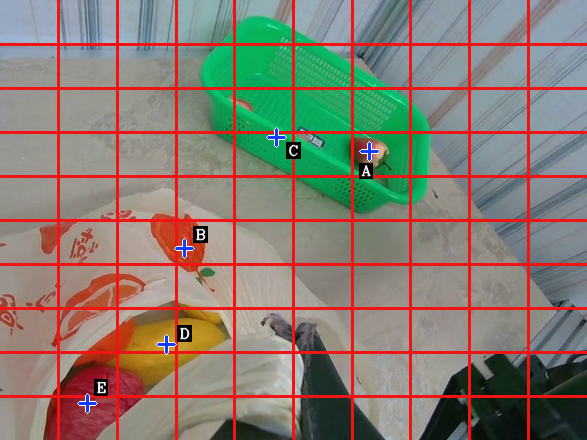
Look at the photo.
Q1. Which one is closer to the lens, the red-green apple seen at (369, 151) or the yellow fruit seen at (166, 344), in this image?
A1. The yellow fruit.

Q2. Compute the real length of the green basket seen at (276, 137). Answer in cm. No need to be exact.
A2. Roughly 38 cm.

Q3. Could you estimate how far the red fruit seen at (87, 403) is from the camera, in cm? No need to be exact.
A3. Roughly 26 cm.

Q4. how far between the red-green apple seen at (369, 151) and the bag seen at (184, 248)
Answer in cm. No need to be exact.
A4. Roughly 43 cm.

